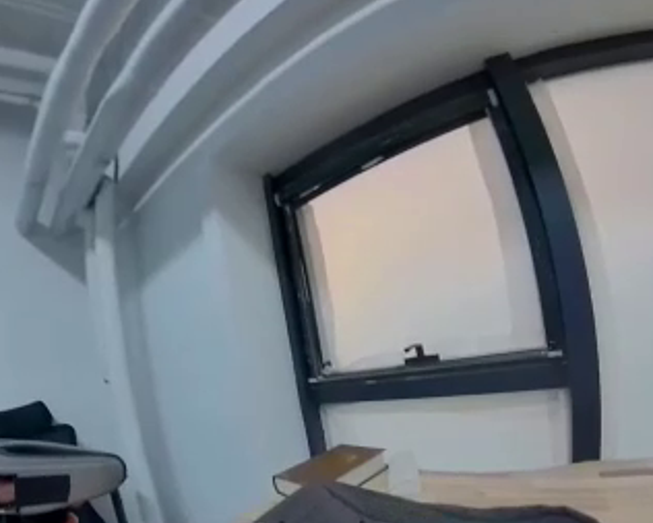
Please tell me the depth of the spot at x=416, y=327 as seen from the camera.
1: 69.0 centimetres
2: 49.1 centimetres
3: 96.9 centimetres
3

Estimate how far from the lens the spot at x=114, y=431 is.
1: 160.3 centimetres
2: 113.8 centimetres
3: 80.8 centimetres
2

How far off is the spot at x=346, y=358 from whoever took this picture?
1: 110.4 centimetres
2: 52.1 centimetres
1

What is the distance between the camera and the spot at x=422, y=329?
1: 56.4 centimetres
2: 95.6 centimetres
2

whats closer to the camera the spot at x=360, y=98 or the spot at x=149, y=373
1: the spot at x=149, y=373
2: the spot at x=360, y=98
2

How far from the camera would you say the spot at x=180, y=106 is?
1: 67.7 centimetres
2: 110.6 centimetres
2

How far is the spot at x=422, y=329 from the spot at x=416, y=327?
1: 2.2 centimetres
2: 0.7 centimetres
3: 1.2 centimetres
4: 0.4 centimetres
1

